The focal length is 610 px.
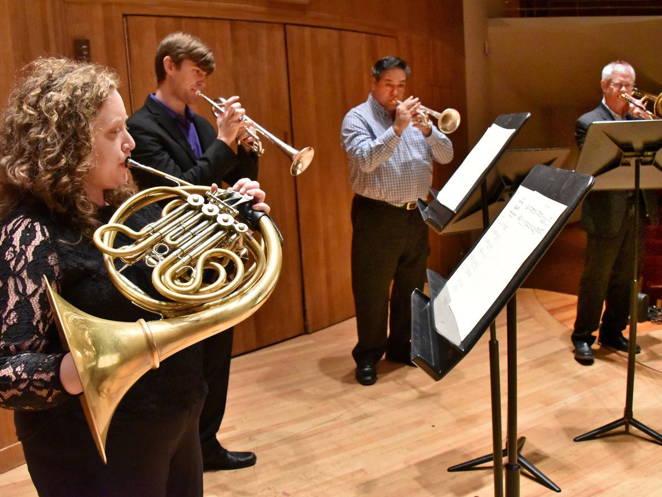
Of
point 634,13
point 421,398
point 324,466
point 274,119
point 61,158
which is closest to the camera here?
point 61,158

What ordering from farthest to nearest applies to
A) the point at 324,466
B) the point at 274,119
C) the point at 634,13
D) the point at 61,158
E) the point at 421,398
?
the point at 634,13
the point at 274,119
the point at 421,398
the point at 324,466
the point at 61,158

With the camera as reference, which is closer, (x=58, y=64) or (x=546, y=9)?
(x=58, y=64)

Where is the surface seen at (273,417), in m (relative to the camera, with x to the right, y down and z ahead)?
(-0.28, 0.84, 3.06)

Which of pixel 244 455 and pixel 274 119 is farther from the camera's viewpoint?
pixel 274 119

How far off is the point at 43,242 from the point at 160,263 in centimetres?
22

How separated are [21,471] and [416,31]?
4.12 meters

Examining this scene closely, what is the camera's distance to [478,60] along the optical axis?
242 inches

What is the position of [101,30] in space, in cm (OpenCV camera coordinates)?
(-118, -112, 317)

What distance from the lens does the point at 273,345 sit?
408 cm

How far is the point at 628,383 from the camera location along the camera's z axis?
2.64 metres

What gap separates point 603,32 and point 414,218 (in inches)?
170

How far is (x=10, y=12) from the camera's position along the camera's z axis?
2.63 m

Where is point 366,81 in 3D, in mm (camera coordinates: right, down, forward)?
(260, -1223, 4472)

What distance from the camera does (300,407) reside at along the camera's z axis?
314cm

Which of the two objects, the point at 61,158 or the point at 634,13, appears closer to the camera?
the point at 61,158

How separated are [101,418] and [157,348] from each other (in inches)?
6.1

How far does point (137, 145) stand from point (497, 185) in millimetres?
1380

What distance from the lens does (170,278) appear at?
4.08ft

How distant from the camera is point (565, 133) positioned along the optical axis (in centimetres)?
670

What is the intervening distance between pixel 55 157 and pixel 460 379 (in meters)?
2.61

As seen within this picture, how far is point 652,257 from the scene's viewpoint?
3866 millimetres

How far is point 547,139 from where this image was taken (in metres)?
6.77
